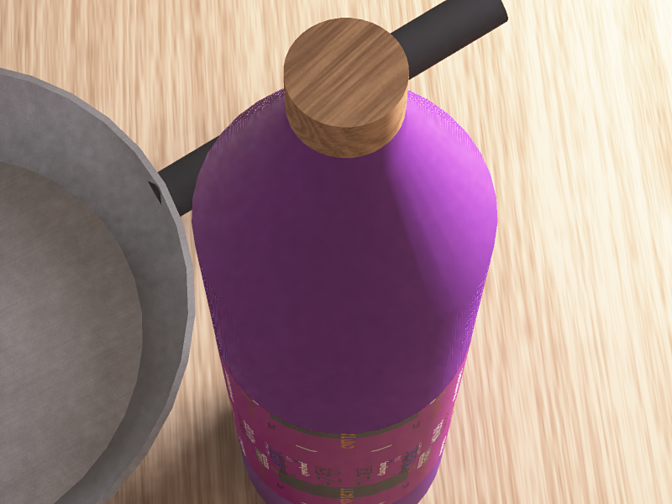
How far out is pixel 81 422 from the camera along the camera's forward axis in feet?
2.073

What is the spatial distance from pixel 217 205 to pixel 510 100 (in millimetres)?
323

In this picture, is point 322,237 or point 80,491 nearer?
point 322,237

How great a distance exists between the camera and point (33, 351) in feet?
2.115

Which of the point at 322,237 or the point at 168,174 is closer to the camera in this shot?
the point at 322,237

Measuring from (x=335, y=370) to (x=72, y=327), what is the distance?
26.1 centimetres

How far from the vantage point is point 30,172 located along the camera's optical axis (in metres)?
0.679

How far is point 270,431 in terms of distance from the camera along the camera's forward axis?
49.8 cm

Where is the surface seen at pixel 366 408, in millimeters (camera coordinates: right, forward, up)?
(9, 451, -48)

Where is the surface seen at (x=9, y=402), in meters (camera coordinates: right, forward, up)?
(-0.142, 0.635, -0.066)

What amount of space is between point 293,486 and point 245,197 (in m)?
0.195

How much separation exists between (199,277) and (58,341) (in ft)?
0.226

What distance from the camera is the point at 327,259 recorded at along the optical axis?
0.382 m

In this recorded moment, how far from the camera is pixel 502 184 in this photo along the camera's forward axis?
0.681 m

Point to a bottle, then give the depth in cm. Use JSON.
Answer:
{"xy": [343, 271], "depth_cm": 38.4}

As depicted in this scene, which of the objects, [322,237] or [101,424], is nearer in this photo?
[322,237]

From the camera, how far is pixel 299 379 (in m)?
0.429

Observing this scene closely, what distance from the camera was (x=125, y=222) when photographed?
656 millimetres
